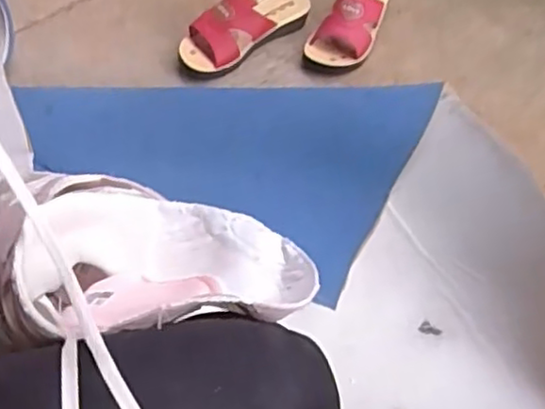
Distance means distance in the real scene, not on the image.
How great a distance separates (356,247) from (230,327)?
460 mm

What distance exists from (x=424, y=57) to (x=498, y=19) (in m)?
0.167

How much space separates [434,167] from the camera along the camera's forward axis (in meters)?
0.884

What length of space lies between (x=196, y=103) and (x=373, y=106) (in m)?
0.225

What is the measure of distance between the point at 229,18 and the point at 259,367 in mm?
675

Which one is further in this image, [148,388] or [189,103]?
[189,103]

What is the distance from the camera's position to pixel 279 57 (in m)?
1.031

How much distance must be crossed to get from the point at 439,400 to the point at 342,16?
545 mm

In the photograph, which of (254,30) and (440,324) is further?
(254,30)

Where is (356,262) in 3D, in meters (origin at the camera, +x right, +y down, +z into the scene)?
(0.104, 0.072, 0.850)

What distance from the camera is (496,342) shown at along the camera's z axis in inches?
31.65

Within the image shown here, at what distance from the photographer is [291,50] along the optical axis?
1050 millimetres

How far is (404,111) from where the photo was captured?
0.863 m

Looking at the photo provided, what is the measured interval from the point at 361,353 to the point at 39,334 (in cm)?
47.3

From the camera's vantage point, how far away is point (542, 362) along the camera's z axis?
2.580 feet

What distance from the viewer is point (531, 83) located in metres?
1.058

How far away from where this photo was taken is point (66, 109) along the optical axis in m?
0.878

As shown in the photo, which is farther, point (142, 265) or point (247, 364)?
point (142, 265)

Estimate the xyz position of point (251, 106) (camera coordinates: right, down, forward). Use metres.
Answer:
(-0.028, -0.127, 0.880)

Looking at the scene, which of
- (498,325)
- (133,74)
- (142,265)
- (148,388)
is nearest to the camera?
(148,388)

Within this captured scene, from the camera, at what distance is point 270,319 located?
430mm

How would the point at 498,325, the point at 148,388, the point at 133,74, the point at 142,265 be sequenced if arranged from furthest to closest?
the point at 133,74 → the point at 498,325 → the point at 142,265 → the point at 148,388

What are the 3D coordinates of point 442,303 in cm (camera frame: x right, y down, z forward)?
(20.5, 12.0, 83.1)
